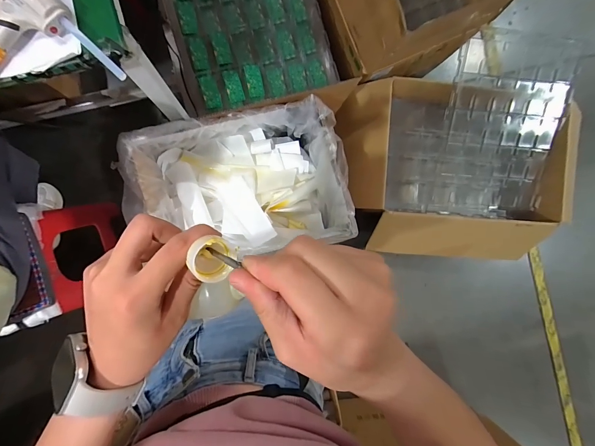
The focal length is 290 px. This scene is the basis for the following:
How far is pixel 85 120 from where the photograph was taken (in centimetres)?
110.0

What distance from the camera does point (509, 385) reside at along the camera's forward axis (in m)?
1.385

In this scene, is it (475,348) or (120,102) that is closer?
(120,102)

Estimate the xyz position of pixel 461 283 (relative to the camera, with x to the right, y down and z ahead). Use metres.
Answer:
(0.760, 0.283, 1.406)

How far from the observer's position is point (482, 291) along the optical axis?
4.599ft

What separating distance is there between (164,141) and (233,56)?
365mm

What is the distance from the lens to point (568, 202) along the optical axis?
1.120m

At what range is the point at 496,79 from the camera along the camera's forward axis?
106.9cm

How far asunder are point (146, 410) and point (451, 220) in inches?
50.55

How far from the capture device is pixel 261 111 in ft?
2.448

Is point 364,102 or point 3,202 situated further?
point 364,102

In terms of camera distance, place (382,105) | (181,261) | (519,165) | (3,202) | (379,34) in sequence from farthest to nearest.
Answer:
(519,165) → (382,105) → (379,34) → (3,202) → (181,261)

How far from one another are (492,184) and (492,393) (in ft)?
3.130

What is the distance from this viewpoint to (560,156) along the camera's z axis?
3.775ft

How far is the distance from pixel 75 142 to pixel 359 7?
1.142 metres

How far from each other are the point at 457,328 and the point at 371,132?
3.405 feet

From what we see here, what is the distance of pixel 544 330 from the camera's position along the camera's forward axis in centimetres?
138.0

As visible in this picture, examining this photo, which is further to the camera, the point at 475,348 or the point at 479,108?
the point at 475,348

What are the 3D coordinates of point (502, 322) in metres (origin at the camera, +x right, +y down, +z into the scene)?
(0.935, 0.454, 1.389)

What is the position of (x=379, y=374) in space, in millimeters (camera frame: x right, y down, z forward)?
(51, 95, 190)

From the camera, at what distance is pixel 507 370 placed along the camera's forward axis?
54.74 inches

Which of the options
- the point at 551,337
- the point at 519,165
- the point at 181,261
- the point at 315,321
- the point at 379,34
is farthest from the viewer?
the point at 551,337

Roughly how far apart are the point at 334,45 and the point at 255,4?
339 millimetres
